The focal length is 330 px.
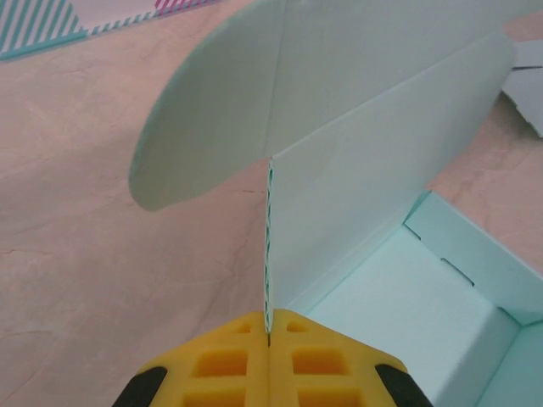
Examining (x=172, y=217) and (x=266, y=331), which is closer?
(x=266, y=331)

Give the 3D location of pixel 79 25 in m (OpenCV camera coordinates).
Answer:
(-0.211, -0.202, 0.372)

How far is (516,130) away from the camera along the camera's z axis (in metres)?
0.305

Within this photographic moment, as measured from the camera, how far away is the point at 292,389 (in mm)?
56

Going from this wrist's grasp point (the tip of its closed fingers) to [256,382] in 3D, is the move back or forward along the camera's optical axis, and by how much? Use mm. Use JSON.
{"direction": "back", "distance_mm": 35}

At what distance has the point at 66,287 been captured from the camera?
221mm

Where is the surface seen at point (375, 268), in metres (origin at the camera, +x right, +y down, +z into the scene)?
(0.074, 0.043, 0.226)

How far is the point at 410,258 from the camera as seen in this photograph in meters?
0.232

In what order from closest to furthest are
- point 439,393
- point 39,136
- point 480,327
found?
point 439,393 → point 480,327 → point 39,136

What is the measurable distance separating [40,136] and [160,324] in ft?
0.659

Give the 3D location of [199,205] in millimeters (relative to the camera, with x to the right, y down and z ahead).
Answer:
(-51, 1, 256)

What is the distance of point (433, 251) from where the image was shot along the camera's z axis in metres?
0.235

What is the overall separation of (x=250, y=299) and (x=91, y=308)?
104 mm

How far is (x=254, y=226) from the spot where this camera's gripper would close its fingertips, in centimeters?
15.6

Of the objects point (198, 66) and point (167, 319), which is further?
point (167, 319)

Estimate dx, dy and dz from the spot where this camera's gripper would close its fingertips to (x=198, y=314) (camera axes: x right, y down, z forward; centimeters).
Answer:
(-4.5, 3.6, 12.2)

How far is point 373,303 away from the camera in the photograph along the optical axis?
21.3 centimetres

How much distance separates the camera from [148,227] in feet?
0.803

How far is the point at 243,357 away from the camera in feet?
0.229

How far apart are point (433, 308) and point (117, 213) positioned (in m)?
0.231

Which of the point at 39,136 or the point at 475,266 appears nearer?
the point at 475,266

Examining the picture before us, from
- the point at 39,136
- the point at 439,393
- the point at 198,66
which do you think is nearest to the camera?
the point at 198,66

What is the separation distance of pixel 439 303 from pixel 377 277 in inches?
1.63

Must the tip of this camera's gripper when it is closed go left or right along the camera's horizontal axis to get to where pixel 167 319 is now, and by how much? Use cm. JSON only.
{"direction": "left", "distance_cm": 6.4}

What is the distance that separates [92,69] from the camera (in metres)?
0.332

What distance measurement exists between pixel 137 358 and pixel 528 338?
9.34 inches

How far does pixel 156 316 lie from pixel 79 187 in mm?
124
